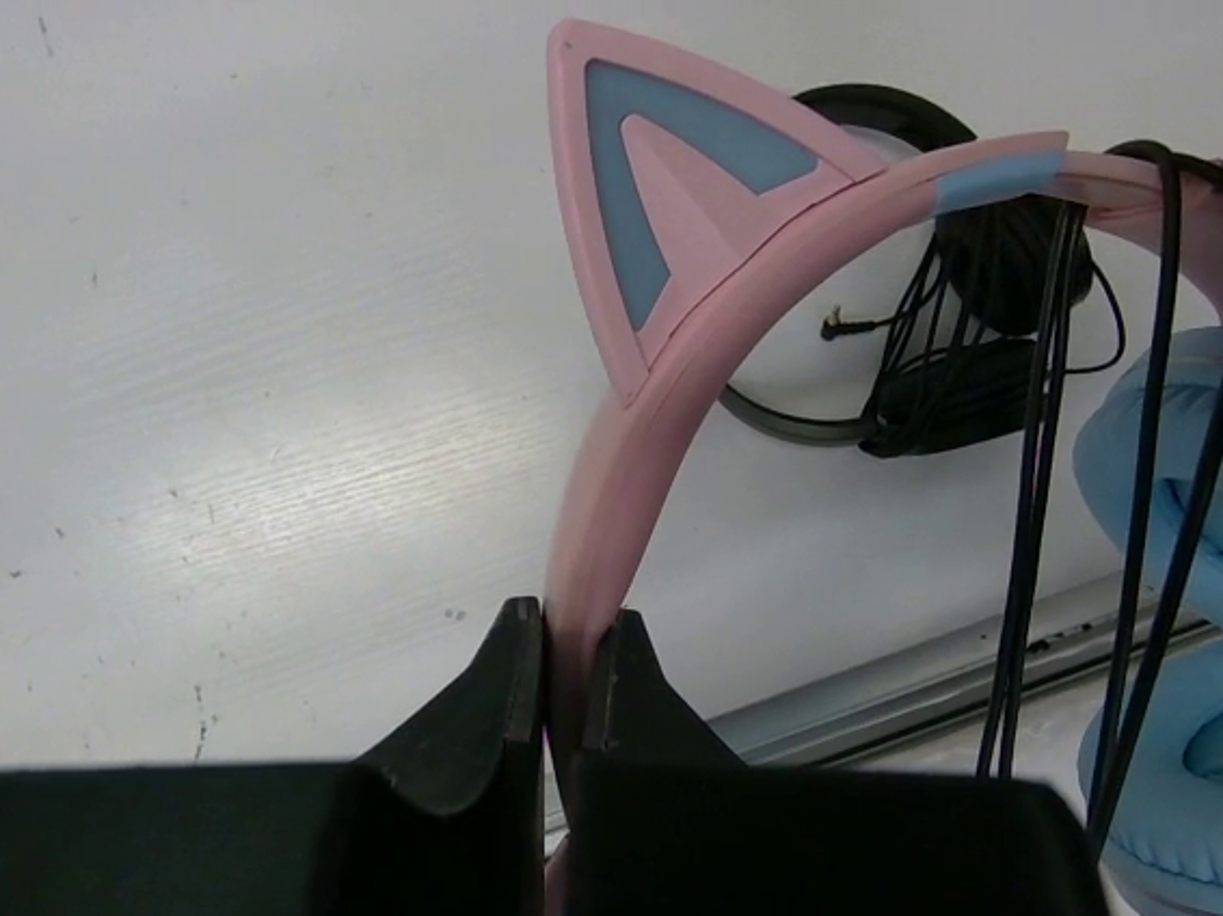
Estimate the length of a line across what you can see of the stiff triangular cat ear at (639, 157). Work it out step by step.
Physical size ≈ 3.8 cm
Endpoints: (548, 58), (738, 266)
Size in the image = √((738 - 548)² + (266 - 58)²) = 282 px
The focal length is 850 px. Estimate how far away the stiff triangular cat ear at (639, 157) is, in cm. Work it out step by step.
Distance from the camera = focal length × physical size / size in the image = 850 × 3.8 / 282 = 11.5 cm
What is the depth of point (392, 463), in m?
0.373
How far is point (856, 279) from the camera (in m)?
0.384
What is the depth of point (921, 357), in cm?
37.9
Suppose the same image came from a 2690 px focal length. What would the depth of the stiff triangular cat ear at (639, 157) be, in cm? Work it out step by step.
Distance from the camera = focal length × physical size / size in the image = 2690 × 3.8 / 282 = 36.2 cm
